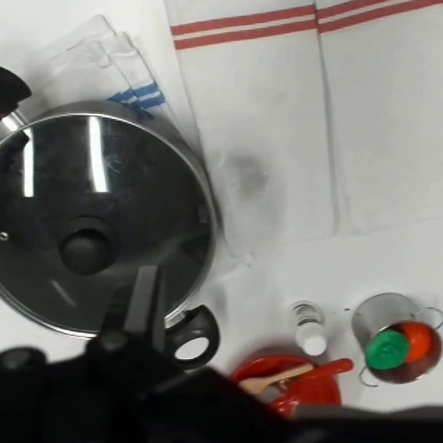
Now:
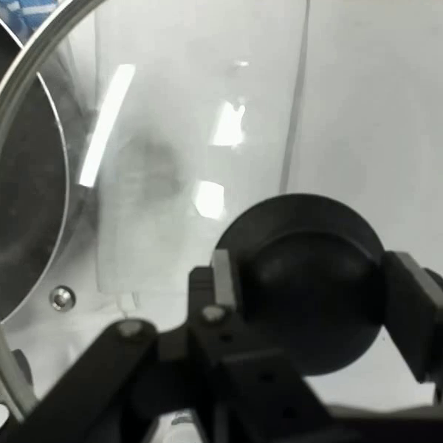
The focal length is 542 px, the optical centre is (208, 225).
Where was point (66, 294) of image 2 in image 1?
[208, 264]
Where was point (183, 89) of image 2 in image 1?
[252, 119]
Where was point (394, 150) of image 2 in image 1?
[400, 118]
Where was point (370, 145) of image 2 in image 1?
[383, 120]
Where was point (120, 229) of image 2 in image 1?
[233, 216]
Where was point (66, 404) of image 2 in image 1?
on the gripper
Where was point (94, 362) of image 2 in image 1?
on the gripper
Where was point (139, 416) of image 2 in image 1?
on the gripper
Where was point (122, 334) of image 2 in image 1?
on the gripper
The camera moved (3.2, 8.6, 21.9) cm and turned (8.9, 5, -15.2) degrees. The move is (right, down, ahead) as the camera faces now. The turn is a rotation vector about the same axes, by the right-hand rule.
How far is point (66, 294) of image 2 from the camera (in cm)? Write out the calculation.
Same point in image 1: (208, 264)
Lens distortion: small
Corrected for the turn = (208, 264) rotated by (-8.9, -5, 15.2) degrees = (139, 342)
Disparity in x = 139 − 66 = 73 px
Pixels from centre = 139 − 208 = -69 px
Depth = (focal length × move right − pixels from centre × move ahead) / disparity = (542 × 3.2 − (-69) × 21.9) / 73 = (1734.4 − (-1511.1)) / 73 = 3245.5 / 73 = 44.5 cm
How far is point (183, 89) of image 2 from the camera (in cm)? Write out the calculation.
Same point in image 1: (252, 119)
Lens distortion: small
Corrected for the turn = (252, 119) rotated by (-8.9, -5, 15.2) degrees = (219, 213)
Disparity in y = 213 − 89 = 124 px
Pixels from centre = 213 − 225 = -12 px
Depth = (focal length × move down − pixels from centre × move ahead) / disparity = (542 × 8.6 − (-12) × 21.9) / 124 = (4661.2 − (-262.8)) / 124 = 4924 / 124 = 39.7 cm
